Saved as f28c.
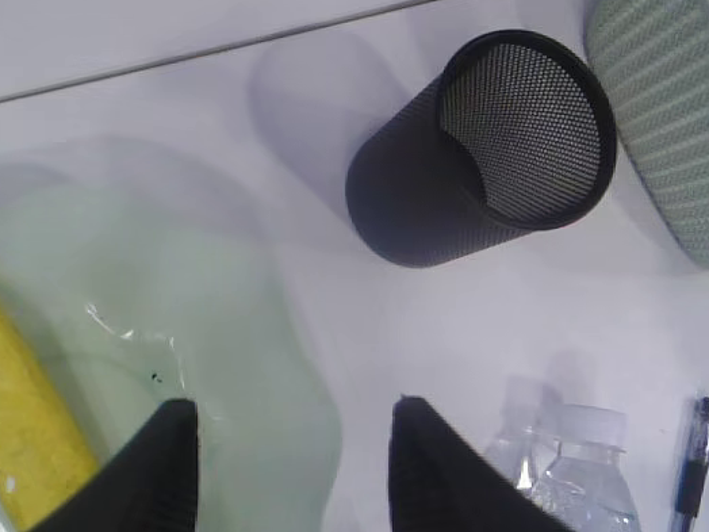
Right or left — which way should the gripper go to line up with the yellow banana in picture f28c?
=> left
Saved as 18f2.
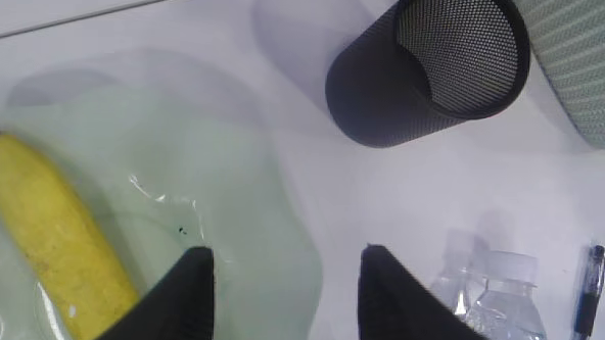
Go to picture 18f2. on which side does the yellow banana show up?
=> left
